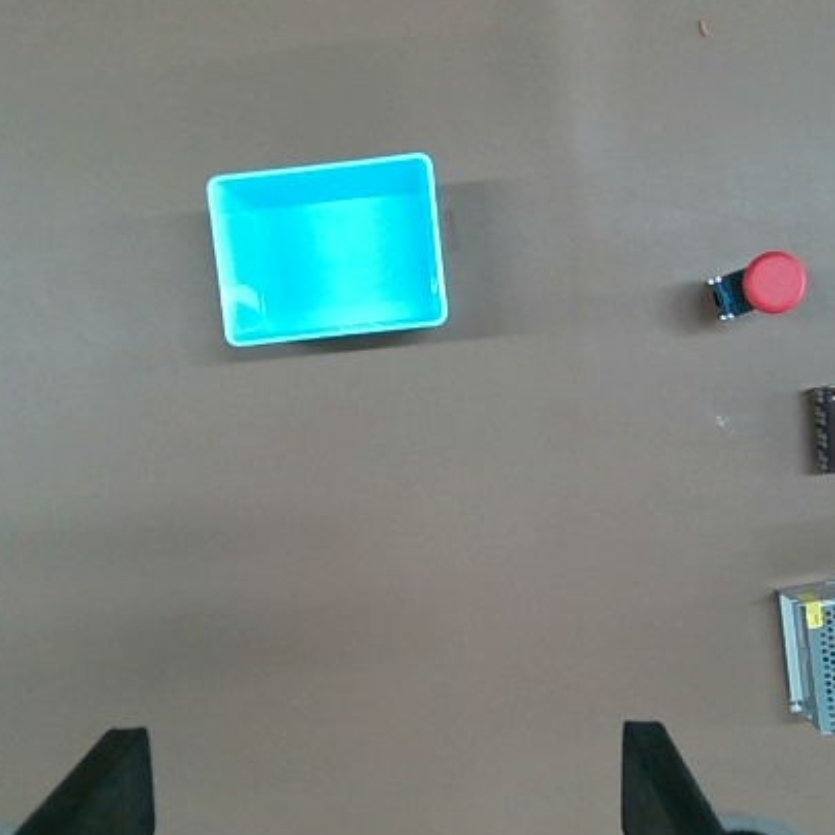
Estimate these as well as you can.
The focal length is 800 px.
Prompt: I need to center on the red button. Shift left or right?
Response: right

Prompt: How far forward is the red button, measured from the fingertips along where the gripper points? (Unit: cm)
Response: 34.2

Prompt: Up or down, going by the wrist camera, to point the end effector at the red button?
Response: up

